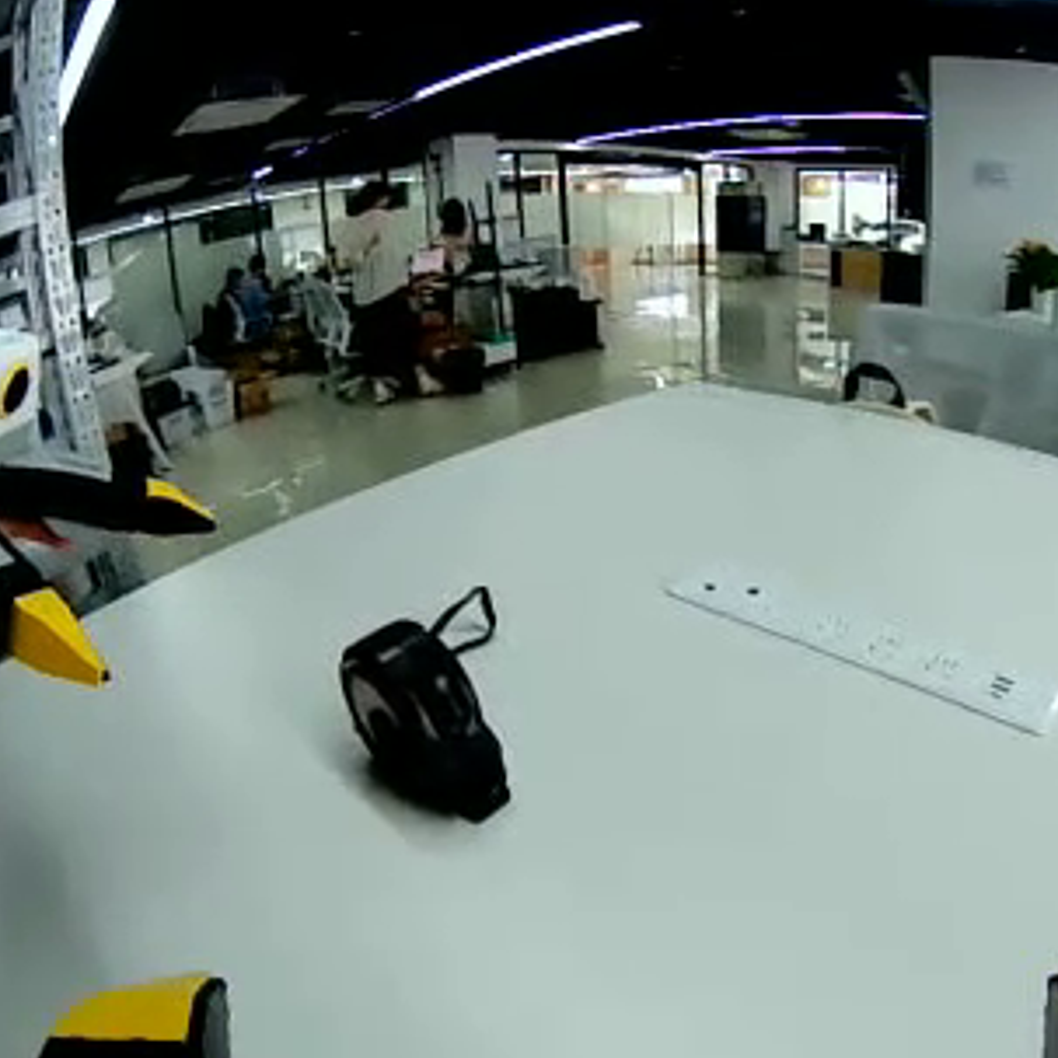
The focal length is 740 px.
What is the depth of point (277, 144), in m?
4.778
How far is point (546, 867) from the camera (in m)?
0.337
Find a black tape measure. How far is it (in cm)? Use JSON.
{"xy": [413, 710], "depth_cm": 34.3}
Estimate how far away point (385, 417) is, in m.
3.957
